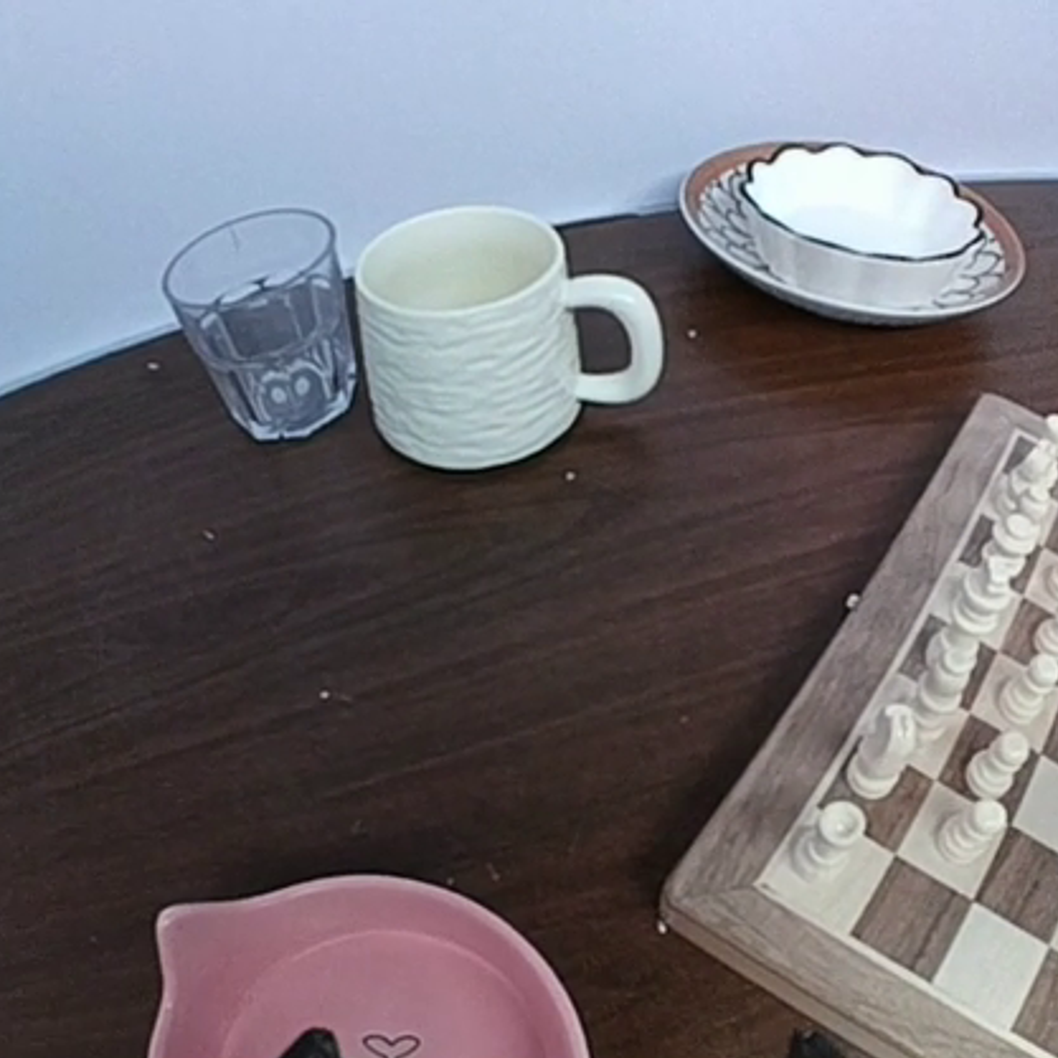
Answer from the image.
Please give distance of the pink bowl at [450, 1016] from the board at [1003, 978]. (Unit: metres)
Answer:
I get 0.169 m.
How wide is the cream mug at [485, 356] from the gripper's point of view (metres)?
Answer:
Just about 0.124 m.
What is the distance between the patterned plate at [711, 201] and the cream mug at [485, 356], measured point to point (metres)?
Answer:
About 0.214 m apart.
